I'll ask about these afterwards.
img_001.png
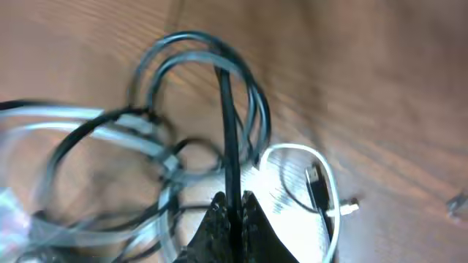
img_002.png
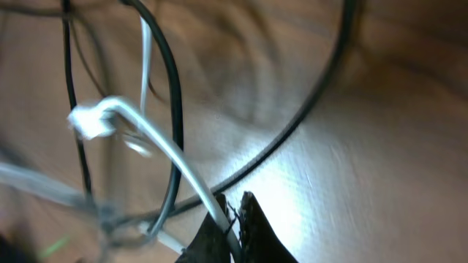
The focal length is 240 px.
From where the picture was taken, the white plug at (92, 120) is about 21.0 cm away.
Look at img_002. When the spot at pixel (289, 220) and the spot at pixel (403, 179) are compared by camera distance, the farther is the spot at pixel (289, 220).
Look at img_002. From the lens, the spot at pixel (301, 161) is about 13.6 cm away.
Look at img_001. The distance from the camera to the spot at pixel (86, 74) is 42.6 cm.
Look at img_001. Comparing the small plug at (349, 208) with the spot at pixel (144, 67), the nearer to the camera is the small plug at (349, 208).
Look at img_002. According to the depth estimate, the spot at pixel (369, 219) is 12.8 cm from the camera.
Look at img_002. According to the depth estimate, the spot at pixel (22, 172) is 29.7 cm from the camera.
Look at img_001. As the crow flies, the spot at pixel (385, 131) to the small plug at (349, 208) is 7.9 cm.
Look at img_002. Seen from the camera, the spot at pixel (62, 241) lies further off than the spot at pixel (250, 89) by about 16.0 cm.
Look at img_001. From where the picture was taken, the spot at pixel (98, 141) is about 41.5 cm away.
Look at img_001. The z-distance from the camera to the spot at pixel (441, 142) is 19.1 cm.
